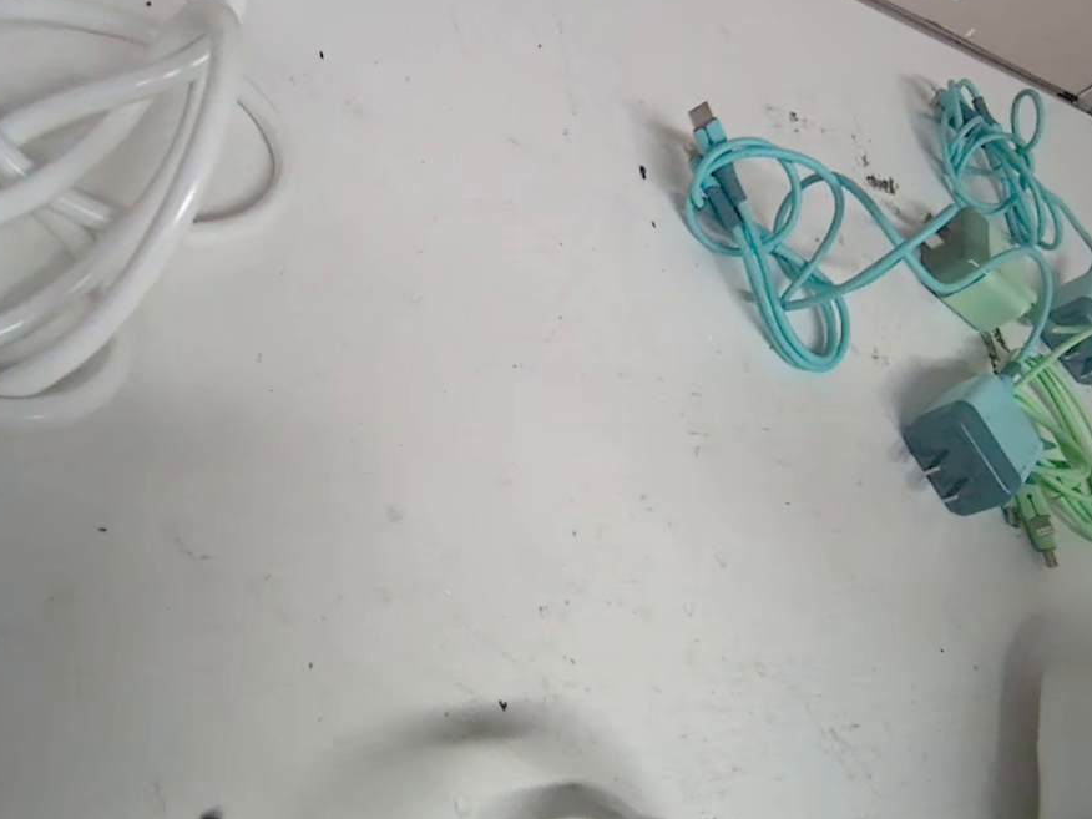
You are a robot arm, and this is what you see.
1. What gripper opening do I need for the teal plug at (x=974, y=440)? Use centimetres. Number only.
5
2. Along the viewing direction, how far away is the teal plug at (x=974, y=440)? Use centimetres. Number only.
34
